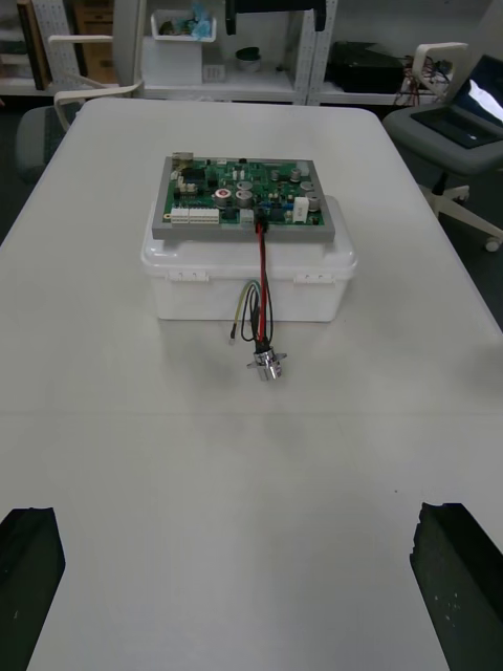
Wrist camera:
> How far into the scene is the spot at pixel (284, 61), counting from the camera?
About 2769 mm
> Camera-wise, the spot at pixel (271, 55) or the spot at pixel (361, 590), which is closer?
The spot at pixel (361, 590)
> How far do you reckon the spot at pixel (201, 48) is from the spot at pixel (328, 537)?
About 2888 mm
